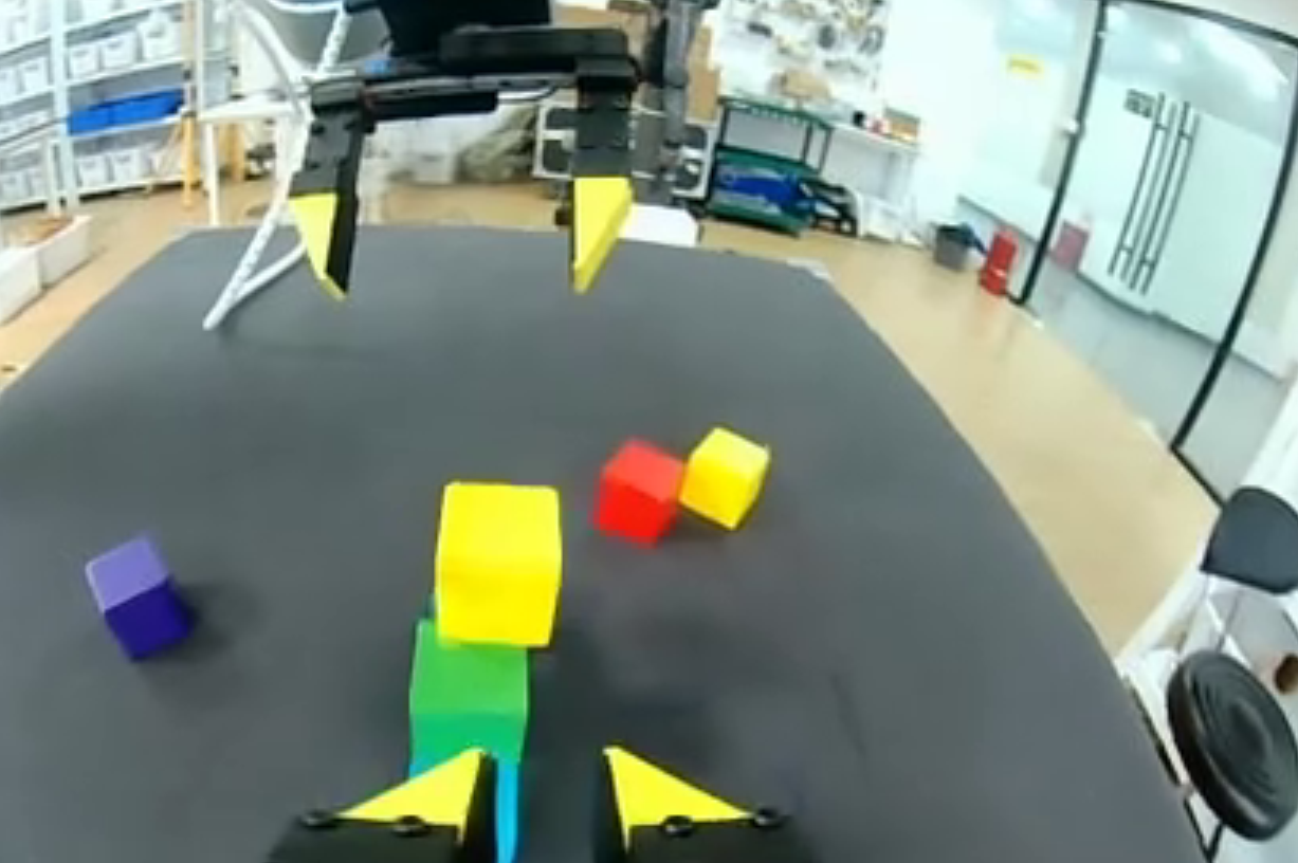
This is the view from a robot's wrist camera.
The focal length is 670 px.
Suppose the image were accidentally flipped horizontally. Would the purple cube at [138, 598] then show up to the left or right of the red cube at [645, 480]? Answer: right
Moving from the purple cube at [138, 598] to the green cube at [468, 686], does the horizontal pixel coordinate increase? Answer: yes
